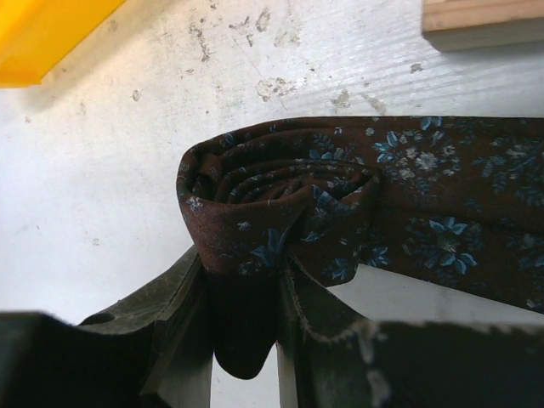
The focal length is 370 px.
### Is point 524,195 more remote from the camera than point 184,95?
no

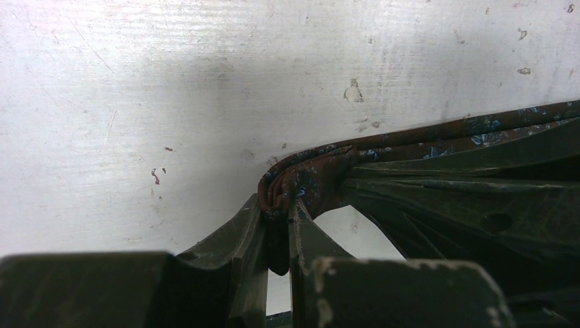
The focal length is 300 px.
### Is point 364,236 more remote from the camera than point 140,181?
yes

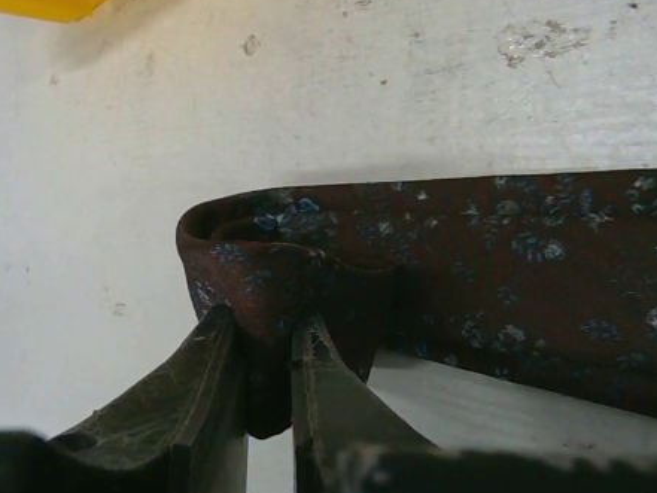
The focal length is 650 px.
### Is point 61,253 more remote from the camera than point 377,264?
yes

